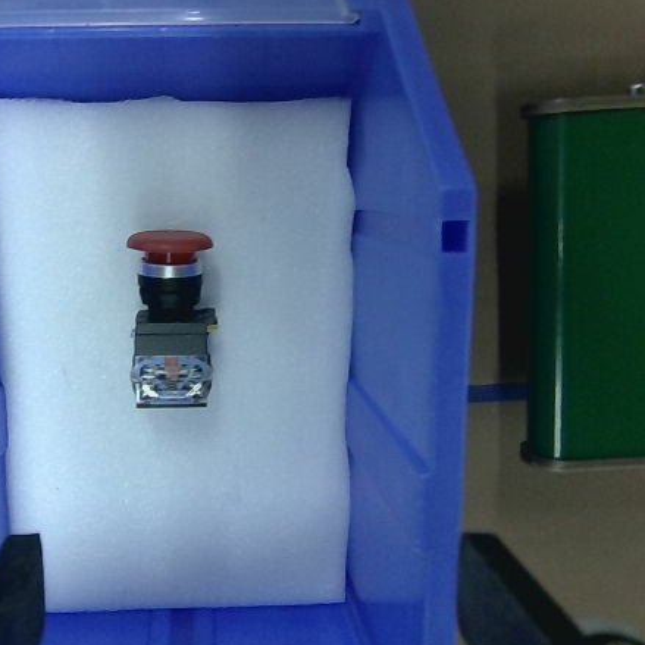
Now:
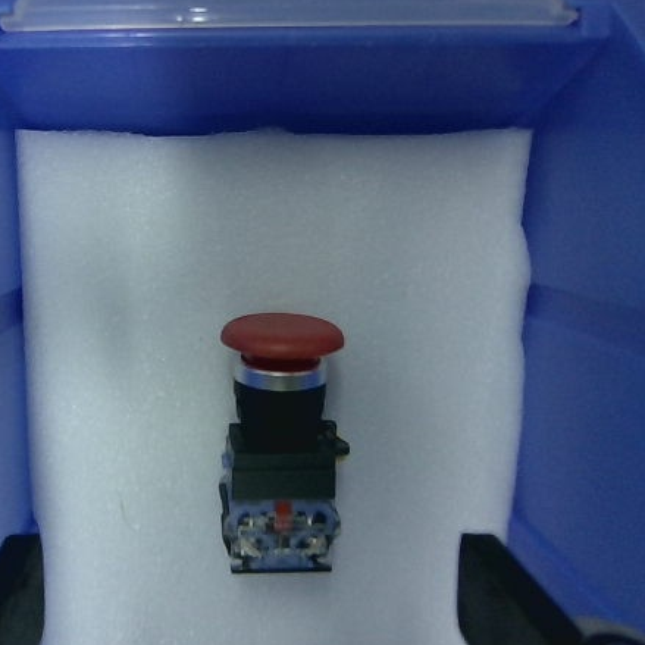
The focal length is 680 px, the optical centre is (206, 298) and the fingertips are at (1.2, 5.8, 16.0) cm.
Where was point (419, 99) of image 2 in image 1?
[261, 77]
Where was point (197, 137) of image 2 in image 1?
[111, 103]
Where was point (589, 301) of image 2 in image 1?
[391, 221]
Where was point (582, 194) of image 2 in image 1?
[381, 144]
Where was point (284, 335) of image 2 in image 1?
[170, 239]
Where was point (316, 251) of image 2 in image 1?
[200, 186]
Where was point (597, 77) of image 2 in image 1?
[379, 60]
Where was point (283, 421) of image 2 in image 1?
[170, 300]
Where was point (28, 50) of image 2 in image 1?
out of view
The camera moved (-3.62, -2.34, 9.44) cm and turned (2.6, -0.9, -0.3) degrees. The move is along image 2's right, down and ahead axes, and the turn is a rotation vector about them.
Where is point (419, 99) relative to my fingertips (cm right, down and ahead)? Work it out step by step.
Same point in image 1: (261, 77)
Lens distortion: small
With the camera's turn undone = (261, 77) rotated by (-2.6, 0.9, 0.3) degrees = (272, 111)
Shift in x = 272 - 419 = -147 px
Pixels from centre = 272 - 206 = 66 px
Depth = (focal length * move right - pixels from centre * move ahead) / shift = (680 * (-3.62) - 66 * 9.44) / (-147) = (-2461.6 - 623.04) / (-147) = -3084.64 / (-147) = 21.0 cm
Right of the camera = (x - centre x) * depth / focal length = (419 - 206) * 21.0 / 680 = 6.6 cm
Down from the camera = (y - centre y) * depth / focal length = (99 - 298) * 21.0 / 680 = -6.1 cm
Offset = (right, down, depth) - fingertips = (6.6, -6.1, 21.0) - (1.2, 5.8, 16.0) = (5.4, -11.9, 5.0) cm
If I closed now, would that point be between the fingertips? no
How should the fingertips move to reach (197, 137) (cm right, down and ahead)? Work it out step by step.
Same point in image 1: (111, 103)
Lens distortion: small
With the camera's turn undone = (111, 103) rotated by (-2.6, 0.9, 0.3) degrees = (124, 136)
Shift in x = 124 - 197 = -73 px
Pixels from centre = 124 - 206 = -82 px
Depth = (focal length * move right - pixels from centre * move ahead) / shift = (680 * (-3.62) - (-82) * 9.44) / (-73) = (-2461.6 - (-774.08)) / (-73) = -1687.52 / (-73) = 23.1 cm
Right of the camera = (x - centre x) * depth / focal length = (197 - 206) * 23.1 / 680 = -0.3 cm
Down from the camera = (y - centre y) * depth / focal length = (137 - 298) * 23.1 / 680 = -5.5 cm
Offset = (right, down, depth) - fingertips = (-0.3, -5.5, 23.1) - (1.2, 5.8, 16.0) = (-1.5, -11.3, 7.1) cm
If I closed now, would that point be between the fingertips? no
